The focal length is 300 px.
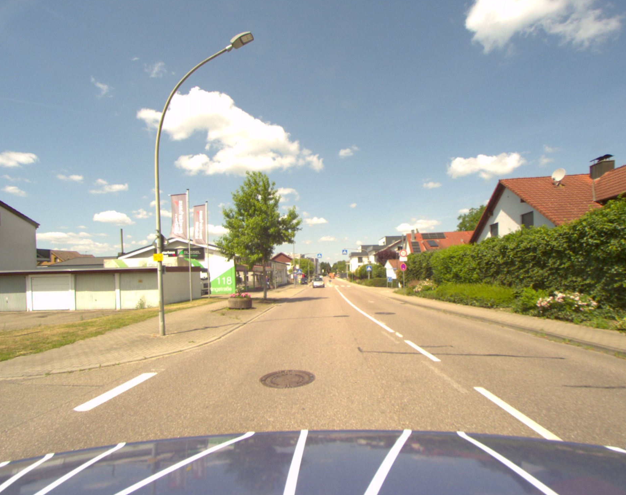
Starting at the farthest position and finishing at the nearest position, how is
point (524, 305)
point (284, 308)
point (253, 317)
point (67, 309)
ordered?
point (67, 309), point (284, 308), point (253, 317), point (524, 305)

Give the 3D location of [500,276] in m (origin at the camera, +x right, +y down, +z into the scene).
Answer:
(8.38, 1.35, 13.86)

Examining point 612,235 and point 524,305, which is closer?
point 612,235

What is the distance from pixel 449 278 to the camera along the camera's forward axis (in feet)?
58.8

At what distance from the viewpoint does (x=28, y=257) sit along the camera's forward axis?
2802 cm

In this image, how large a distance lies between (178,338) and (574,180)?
25.5 metres

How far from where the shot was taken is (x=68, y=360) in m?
6.46

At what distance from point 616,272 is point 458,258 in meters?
9.08

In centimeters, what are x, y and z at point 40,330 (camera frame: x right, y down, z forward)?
(-949, 288, 1006)

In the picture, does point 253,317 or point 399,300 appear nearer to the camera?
point 253,317

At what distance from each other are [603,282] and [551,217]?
10097 millimetres

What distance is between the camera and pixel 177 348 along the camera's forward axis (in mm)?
7354

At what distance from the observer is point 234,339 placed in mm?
8446

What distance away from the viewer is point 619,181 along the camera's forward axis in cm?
1782

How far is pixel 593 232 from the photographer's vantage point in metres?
8.71

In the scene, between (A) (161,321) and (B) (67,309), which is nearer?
(A) (161,321)

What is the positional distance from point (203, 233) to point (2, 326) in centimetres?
1199

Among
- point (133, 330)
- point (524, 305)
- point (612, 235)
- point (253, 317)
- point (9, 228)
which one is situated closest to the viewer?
point (612, 235)

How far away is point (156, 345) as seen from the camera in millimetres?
7542

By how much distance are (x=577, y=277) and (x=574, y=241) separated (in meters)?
1.14

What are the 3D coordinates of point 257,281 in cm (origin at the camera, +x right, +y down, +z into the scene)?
(-779, 481, 4182)

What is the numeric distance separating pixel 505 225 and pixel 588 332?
53.6ft

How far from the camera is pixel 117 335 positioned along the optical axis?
9040 mm
